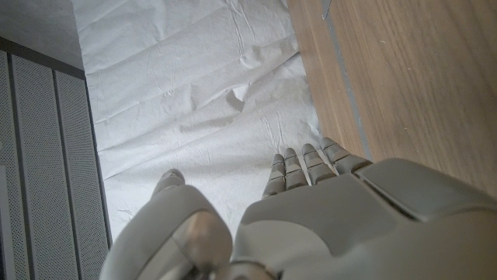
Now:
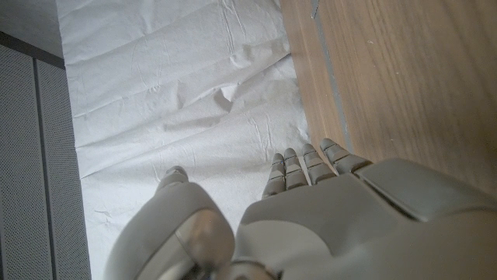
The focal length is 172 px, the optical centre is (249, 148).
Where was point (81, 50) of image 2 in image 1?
[99, 60]
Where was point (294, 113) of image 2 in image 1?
[305, 109]
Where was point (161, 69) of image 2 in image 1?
[174, 74]
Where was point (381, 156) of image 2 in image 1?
[396, 146]
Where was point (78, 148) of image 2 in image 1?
[100, 151]
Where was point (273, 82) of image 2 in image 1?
[283, 80]
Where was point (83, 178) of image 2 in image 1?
[106, 180]
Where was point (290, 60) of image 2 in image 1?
[299, 58]
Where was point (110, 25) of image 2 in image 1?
[125, 34]
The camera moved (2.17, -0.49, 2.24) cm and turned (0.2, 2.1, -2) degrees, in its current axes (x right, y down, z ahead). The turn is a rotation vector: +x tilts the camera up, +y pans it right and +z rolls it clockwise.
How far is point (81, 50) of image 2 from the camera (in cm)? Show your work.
Match in image 1: (99, 60)
Lens distortion: small, but non-square pixels can throw off triangulation
Depth ~ 69.5 cm
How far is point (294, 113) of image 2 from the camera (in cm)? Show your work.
Match in image 1: (305, 109)
Lens distortion: small
With the camera's turn undone = (305, 109) rotated by (-0.2, -2.1, 2) degrees = (299, 112)
Disparity in x = 299 - 294 = 5 px, too small to triangulate
Depth ~ 54.9 cm
